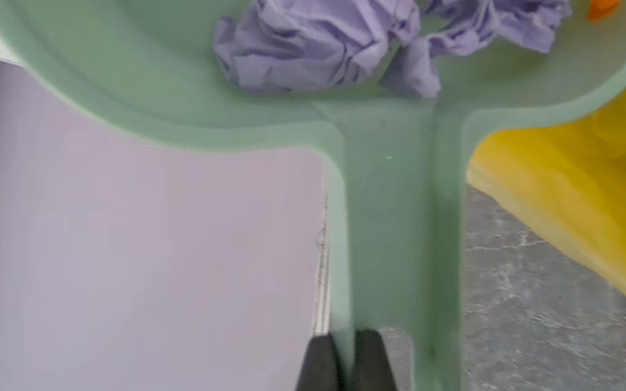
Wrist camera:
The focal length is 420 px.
- Estimate depth: the spot at pixel (0,298). Answer in cm.
- 37.2 cm.
- Taking 90 cm as the threshold, is the spot at pixel (193,281) beyond it from the camera?
- No.
- How far is the spot at pixel (56,137) located from the spot at pixel (0,298)? Answer in cm.
- 12.6 cm.
- For the log: distance between the spot at pixel (246,42) and the spot at pixel (12,319)? Answer in cm.
- 38.5 cm.
- How far apart are the spot at pixel (318,281) and the spot at pixel (193,281) in real space, point to point? Answer in cm.
- 17.0 cm.
- Estimate the camera's range to the spot at pixel (12,319). Answer in cm.
- 38.1 cm.
